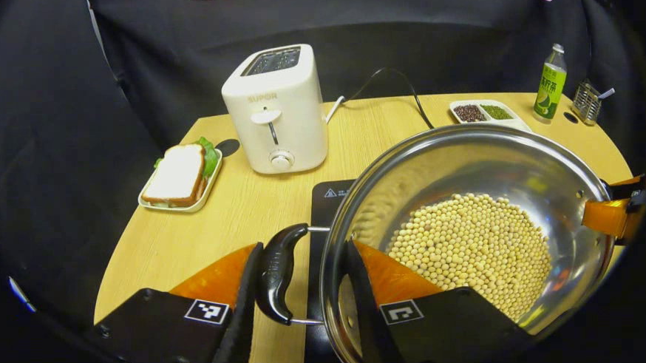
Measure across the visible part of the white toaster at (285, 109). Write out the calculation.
True span ≈ 11.8 cm
Edges: (233, 120), (321, 102)
Span in the image = √((321 − 233)² + (120 − 102)²) = 90 px
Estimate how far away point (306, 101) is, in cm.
28.4
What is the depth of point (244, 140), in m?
0.318
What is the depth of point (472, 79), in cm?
55.3
